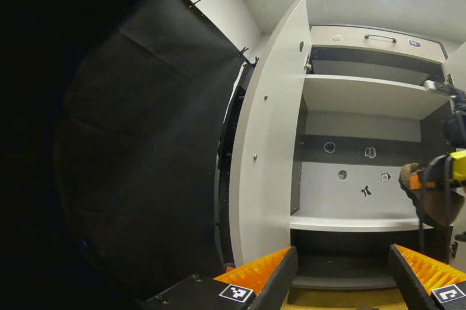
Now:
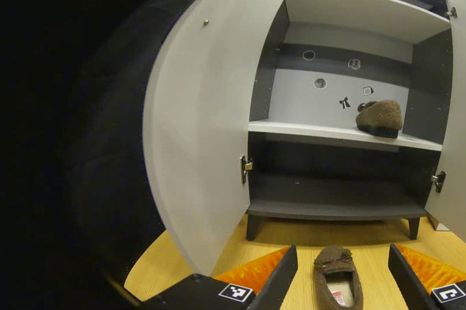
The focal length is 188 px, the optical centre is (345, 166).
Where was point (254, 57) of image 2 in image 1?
[289, 166]
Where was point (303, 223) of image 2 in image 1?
[337, 294]
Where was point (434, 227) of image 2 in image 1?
hidden
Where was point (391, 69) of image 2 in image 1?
[403, 150]
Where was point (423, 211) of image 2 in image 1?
hidden
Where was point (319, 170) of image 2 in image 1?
[349, 249]
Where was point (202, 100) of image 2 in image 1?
[264, 219]
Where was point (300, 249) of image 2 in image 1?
out of view
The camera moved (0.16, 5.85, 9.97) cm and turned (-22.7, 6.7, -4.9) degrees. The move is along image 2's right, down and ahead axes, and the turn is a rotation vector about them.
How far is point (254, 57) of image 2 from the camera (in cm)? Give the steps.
Same point in image 1: (289, 166)
Lens distortion: too large to triangulate
Depth ≈ 26.4 cm
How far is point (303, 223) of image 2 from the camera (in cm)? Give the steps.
Same point in image 1: (337, 294)
Lens distortion: too large to triangulate
Depth ≈ 51.9 cm
